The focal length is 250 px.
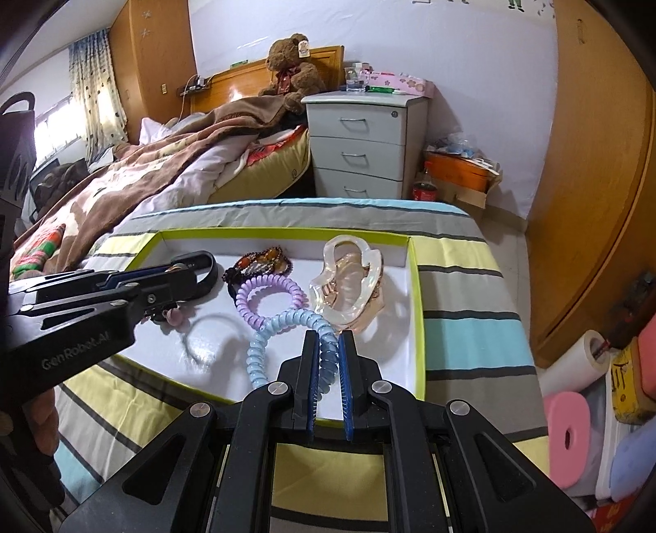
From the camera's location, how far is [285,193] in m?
0.96

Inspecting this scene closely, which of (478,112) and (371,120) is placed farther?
(478,112)

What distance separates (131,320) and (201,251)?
0.16 metres

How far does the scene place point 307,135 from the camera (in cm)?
92.1

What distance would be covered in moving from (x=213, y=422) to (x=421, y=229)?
0.854 ft

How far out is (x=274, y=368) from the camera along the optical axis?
0.530 feet

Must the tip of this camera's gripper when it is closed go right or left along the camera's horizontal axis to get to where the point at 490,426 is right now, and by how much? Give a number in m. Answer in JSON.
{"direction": "right", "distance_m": 0.048}

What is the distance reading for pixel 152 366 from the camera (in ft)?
0.53

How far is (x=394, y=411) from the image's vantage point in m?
0.07

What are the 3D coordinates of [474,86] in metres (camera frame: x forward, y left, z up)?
(0.751, -0.671, 0.859)

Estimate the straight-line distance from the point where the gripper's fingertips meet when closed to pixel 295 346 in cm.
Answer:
5.2

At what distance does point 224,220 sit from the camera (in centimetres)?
30.3

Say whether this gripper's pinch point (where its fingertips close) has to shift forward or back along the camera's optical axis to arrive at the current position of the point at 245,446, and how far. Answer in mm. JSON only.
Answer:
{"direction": "back", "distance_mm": 77}

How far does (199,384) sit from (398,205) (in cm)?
28.7

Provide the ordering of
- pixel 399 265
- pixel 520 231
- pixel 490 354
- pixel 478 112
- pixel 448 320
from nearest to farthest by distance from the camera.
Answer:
pixel 490 354 < pixel 448 320 < pixel 399 265 < pixel 478 112 < pixel 520 231

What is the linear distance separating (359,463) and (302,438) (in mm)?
81

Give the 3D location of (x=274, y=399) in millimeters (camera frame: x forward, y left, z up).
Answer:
(72, 16, -39)

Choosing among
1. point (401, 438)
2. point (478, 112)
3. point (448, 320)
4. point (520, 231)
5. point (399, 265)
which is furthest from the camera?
point (520, 231)

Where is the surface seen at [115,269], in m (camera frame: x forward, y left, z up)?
(0.260, 0.292, 0.009)

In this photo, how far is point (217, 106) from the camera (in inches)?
58.00

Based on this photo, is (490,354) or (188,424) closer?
(188,424)

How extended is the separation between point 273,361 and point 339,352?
7.7 centimetres

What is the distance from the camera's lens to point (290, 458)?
0.12 meters

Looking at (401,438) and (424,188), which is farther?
(424,188)

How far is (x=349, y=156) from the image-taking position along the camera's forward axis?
34.47 inches

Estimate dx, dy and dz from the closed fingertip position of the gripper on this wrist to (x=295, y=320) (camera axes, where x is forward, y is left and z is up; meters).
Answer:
(0.005, 0.018, 0.012)

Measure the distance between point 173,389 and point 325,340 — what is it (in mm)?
130
